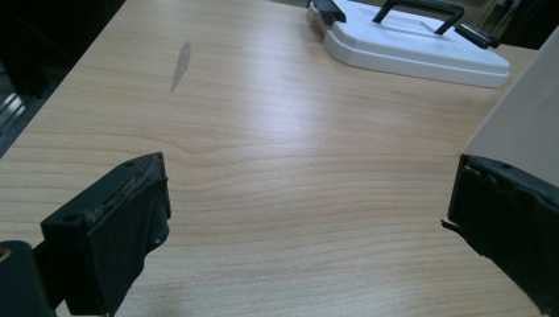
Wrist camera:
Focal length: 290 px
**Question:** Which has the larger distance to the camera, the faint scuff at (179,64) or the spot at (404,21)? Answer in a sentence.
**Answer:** The spot at (404,21) is deeper.

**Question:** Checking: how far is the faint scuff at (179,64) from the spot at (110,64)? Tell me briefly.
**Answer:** Around 2.5 inches, point to point.

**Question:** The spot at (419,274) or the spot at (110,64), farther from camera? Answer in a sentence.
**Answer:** That would be the spot at (110,64).

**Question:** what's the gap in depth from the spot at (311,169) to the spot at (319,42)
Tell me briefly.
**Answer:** 7.8 inches farther.

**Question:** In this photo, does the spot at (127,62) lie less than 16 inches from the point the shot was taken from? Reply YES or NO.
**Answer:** YES

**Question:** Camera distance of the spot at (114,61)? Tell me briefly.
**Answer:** Estimated at 10.7 inches.

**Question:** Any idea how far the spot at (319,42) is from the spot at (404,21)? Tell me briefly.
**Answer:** Close to 5.7 inches.

